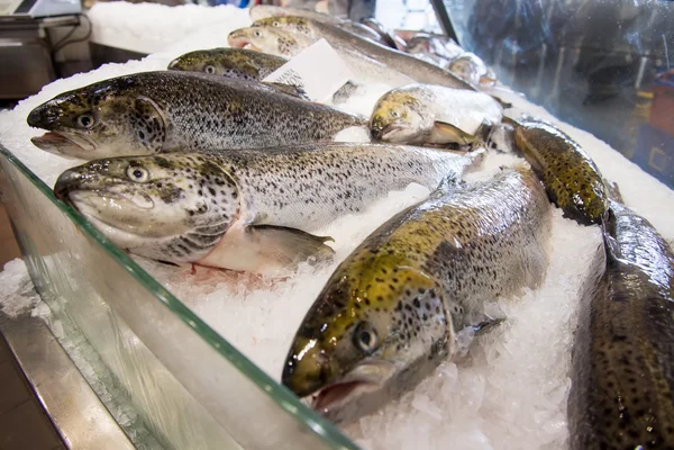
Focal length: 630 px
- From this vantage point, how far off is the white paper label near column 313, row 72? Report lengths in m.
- Roughly 0.860 m from the viewpoint.
